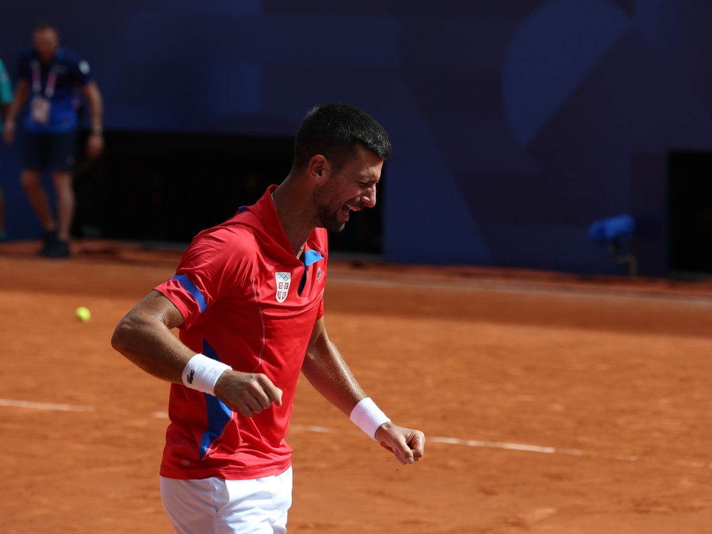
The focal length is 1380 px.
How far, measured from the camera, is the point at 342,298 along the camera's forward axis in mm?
13232

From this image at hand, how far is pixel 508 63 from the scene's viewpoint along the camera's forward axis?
14601mm

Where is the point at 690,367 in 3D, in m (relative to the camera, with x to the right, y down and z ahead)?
(2.40, 0.72, 9.88)

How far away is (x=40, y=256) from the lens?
15812 mm

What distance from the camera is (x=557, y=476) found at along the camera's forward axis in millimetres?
6908

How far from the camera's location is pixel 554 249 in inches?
571

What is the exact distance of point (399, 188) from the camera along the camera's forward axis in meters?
15.2

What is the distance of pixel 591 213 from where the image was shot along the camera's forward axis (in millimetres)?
14295

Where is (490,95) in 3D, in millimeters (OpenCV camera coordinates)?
(1434, -1826, 14682)

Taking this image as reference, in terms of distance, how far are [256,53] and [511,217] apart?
355 cm

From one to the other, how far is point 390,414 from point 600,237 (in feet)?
20.5

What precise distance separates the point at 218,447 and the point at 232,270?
48 cm

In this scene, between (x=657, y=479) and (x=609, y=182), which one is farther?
(x=609, y=182)

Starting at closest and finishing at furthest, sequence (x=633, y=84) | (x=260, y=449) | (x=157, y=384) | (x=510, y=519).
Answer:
(x=260, y=449), (x=510, y=519), (x=157, y=384), (x=633, y=84)

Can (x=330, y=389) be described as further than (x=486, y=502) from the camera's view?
No

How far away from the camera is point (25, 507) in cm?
628

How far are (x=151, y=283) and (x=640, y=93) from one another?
5.33 meters

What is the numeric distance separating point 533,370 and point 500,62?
5706 millimetres

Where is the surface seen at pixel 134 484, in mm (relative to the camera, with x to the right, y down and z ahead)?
(-1065, 1043, 6666)

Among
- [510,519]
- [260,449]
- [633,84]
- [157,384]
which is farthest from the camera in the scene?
[633,84]

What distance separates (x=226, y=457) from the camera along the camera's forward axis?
3592 millimetres

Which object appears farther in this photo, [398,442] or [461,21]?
[461,21]

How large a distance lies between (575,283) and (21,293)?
5.51 metres
